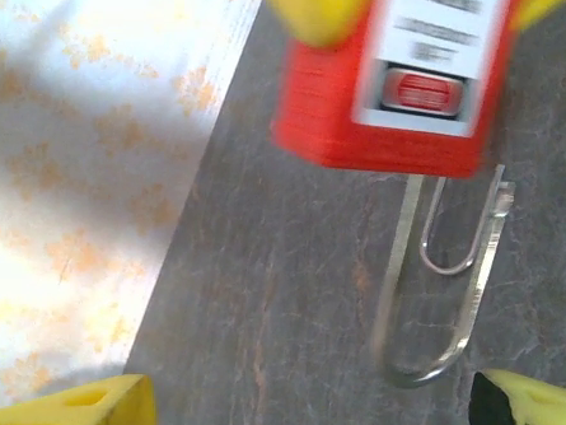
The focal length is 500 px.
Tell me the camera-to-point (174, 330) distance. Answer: 497 mm
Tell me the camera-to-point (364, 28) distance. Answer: 79 mm
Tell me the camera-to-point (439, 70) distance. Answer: 88 mm
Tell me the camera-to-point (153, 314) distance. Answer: 559 mm
